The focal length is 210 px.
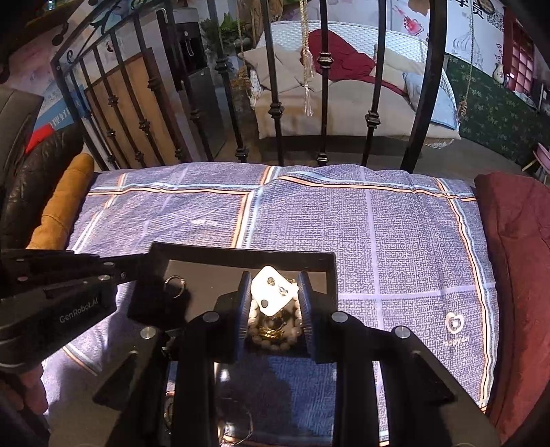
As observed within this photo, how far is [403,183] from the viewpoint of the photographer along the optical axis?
0.931 ft

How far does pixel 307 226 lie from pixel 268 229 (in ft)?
0.155

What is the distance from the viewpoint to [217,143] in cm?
123.2

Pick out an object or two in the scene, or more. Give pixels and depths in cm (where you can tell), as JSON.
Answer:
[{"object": "white earring card", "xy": [273, 292], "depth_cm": 12.6}, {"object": "bracelet", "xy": [275, 334]}]

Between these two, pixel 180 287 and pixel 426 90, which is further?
pixel 426 90

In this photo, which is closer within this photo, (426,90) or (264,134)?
(426,90)

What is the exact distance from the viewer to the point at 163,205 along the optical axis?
0.304m

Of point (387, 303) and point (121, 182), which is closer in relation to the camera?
point (387, 303)

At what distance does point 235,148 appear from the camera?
50.03 inches

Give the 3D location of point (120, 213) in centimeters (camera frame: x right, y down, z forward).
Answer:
(-27.2, -1.6, 30.2)

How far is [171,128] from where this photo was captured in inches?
21.88

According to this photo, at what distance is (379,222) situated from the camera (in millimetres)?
244

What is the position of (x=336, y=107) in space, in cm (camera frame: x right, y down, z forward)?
(27.6, -51.2, 81.4)

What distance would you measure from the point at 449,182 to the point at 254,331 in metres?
0.389

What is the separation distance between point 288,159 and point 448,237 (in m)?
1.038

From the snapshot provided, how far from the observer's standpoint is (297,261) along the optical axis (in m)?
0.204

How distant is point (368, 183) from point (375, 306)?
0.586 ft

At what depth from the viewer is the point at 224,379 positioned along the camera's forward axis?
0.159 m
